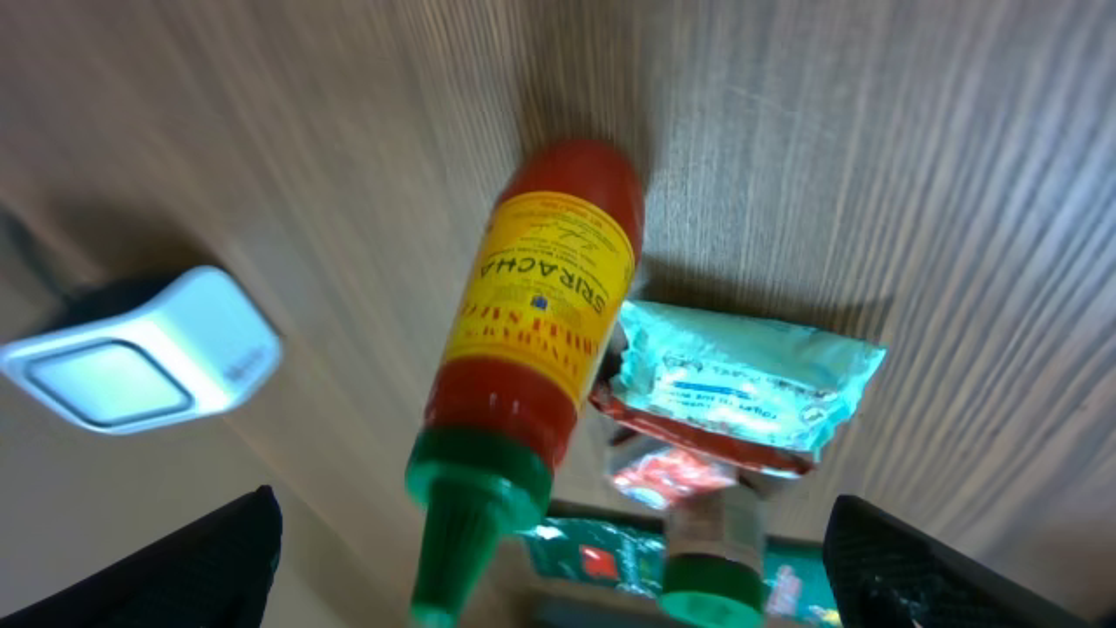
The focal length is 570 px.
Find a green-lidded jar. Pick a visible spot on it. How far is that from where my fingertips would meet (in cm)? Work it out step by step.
Where the fingertips would meet: pixel (551, 520), depth ≈ 9.5 cm
Green-lidded jar: pixel (710, 599), depth ≈ 34.3 cm
Ahead = object depth − fingertip depth = 34.3 − 9.5 = 24.8 cm
Right of the fingertips ≈ 9.7 cm
Down from the fingertips ≈ 14.0 cm
Straight-line distance = √(ahead² + right² + down²) = √(24.8² + 9.7² + 14.0²) = 30.1 cm
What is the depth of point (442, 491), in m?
0.15
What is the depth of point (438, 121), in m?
0.25
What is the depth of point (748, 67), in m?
0.20
